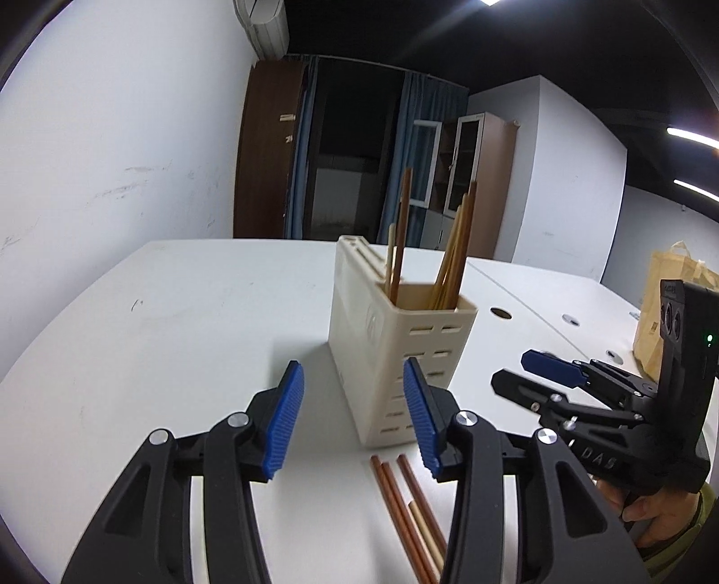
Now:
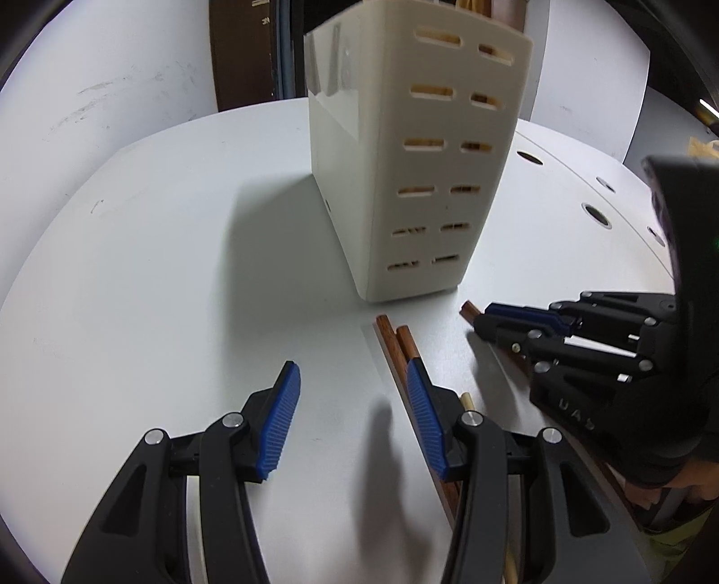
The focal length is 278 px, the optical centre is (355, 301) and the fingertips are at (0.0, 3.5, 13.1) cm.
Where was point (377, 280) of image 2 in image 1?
[376, 426]
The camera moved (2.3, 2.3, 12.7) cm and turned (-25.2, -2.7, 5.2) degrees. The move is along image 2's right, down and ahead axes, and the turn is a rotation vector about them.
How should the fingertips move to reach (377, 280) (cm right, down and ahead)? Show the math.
Match in image 1: (376, 426)
Lens distortion: too large to triangulate
Depth ≈ 15.7 cm
Right of the camera = (x - centre x) × depth / focal length = (377 - 355) × 15.7 / 278 = 1.2 cm
Down from the camera = (y - centre y) × depth / focal length = (280 - 301) × 15.7 / 278 = -1.2 cm
Offset = (right, down, depth) - fingertips = (1.2, -1.2, 15.7) - (0.0, 3.5, 13.1) = (1.2, -4.7, 2.6) cm
Would the fingertips close on that exact spot? no
